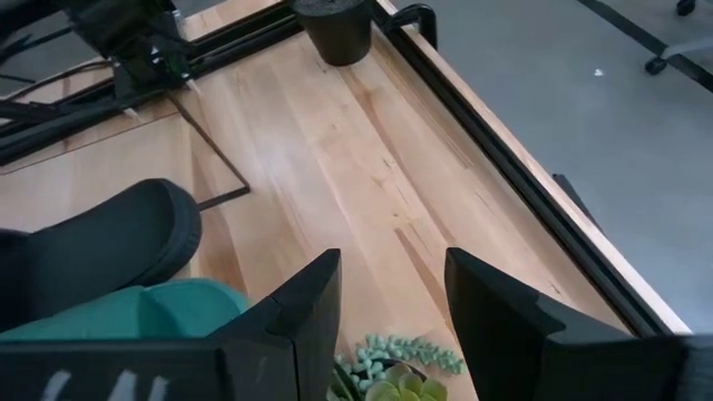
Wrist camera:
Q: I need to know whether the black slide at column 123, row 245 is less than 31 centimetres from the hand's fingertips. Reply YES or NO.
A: YES
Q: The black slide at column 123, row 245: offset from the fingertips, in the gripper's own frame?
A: left 17.8 centimetres, down 6.0 centimetres, forward 12.6 centimetres
